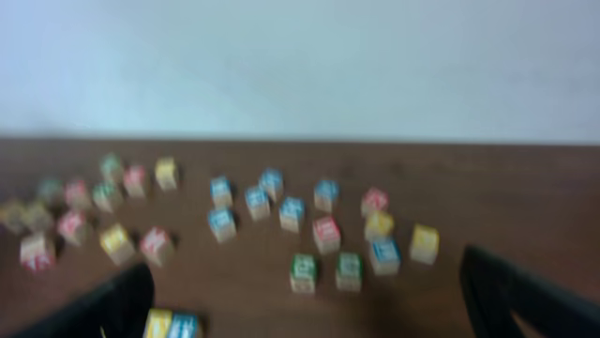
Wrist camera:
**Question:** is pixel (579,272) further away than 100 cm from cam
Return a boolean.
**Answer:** False

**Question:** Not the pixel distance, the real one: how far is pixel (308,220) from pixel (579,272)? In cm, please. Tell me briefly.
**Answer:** Just about 37.0 cm.

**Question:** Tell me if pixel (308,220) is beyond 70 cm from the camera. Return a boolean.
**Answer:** False

